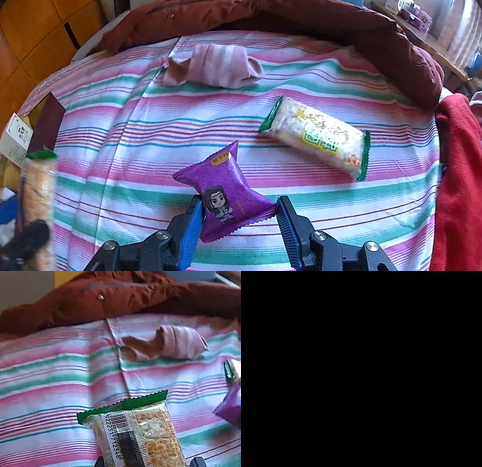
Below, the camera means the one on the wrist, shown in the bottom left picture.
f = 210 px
Input: Between the purple pouch located at (236,406) and the striped bedsheet located at (46,406), which is nearer the lens?
Output: the purple pouch
Input: If I'm looking through this camera, how far away is pixel (58,386)?
Output: 26.5cm
Input: Let me know the depth of pixel (206,450).
Output: 19.0cm
Input: I want to know how far pixel (0,346) is from the camera.
Output: 35.4cm
Input: What is the depth value of pixel (28,431)?
Output: 21.1cm
Input: What depth would a depth sensor at the camera report for pixel (107,280)?
Output: 39.7cm
